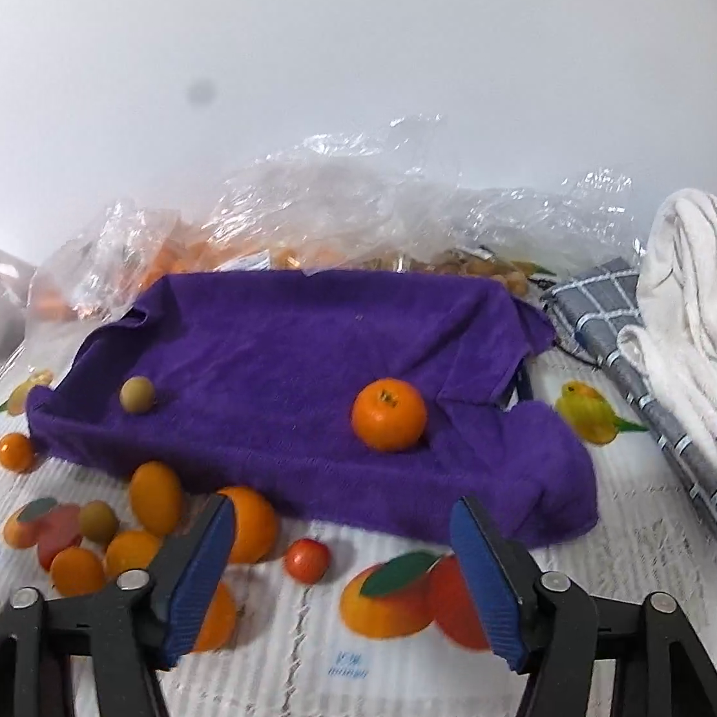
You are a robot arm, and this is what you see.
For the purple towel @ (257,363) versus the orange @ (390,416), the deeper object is the purple towel.
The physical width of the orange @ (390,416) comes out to 4.1cm.
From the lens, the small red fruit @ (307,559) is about 17.1cm away.
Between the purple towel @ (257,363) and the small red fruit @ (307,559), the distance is 17.0cm.
